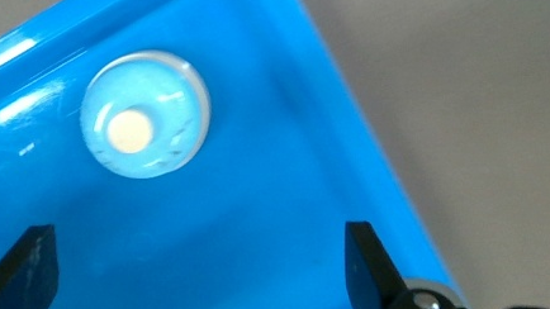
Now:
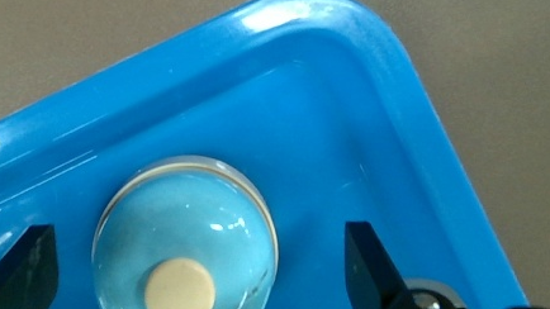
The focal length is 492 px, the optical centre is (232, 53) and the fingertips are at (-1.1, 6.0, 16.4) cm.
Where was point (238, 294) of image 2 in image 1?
[170, 133]
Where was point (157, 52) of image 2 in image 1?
out of view
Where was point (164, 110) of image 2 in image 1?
[125, 17]
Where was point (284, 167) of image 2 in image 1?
[216, 58]
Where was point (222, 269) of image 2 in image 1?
[159, 118]
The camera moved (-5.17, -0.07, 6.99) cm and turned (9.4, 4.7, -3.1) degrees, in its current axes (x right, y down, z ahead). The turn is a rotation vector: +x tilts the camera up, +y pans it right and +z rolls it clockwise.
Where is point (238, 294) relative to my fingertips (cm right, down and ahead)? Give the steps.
Same point in image 1: (170, 133)
Lens distortion: small
With the camera's turn undone = (170, 133) rotated by (-9.4, -4.7, 3.1) degrees = (118, 216)
Shift in x = 118 - 238 = -120 px
Pixels from centre = 118 - 232 = -114 px
Depth = (focal length * move right - pixels from centre * move ahead) / shift = (492 * (-5.17) - (-114) * 6.99) / (-120) = (-2543.64 - (-796.86)) / (-120) = -1746.78 / (-120) = 14.6 cm
Right of the camera = (x - centre x) * depth / focal length = (238 - 232) * 14.6 / 492 = 0.2 cm
Down from the camera = (y - centre y) * depth / focal length = (294 - 53) * 14.6 / 492 = 7.2 cm
From the fingertips = (right, down, depth) - fingertips = (0.2, 7.2, 14.6) - (-1.1, 6.0, 16.4) = (1.3, 1.2, -1.8) cm
Would closing now pinch that exact spot? yes
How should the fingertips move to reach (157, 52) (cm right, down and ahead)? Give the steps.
Same point in image 1: out of view, so can't triangulate
Depth by eye: about 15.4 cm
Right of the camera = (x - centre x) * depth / focal length = (157 - 232) * 15.4 / 492 = -2.3 cm
Down from the camera = (y - centre y) * depth / focal length = (52 - 53) * 15.4 / 492 = 0.0 cm
From the fingertips = (right, down, depth) - fingertips = (-2.3, 0.0, 15.4) - (-1.1, 6.0, 16.4) = (-1.2, -6.0, -1.0) cm
Would closing now pinch that exact spot? no
